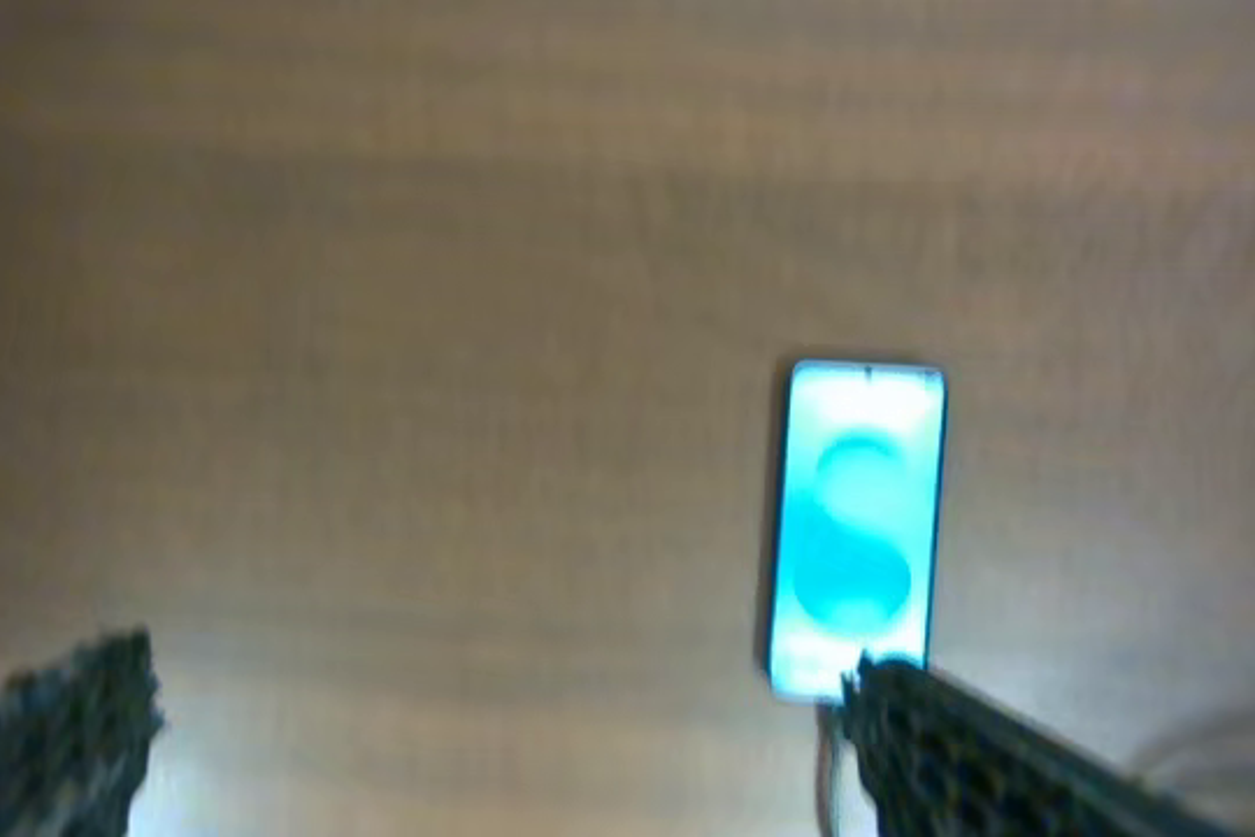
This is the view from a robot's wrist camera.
Query: Tell me the actual length of the phone.
Result: 15.1 cm
Query: Not the length, the width: how wide is the phone?
Result: 7.5 cm
Query: What's the distance from my viewpoint to the phone?
Result: 36.0 cm
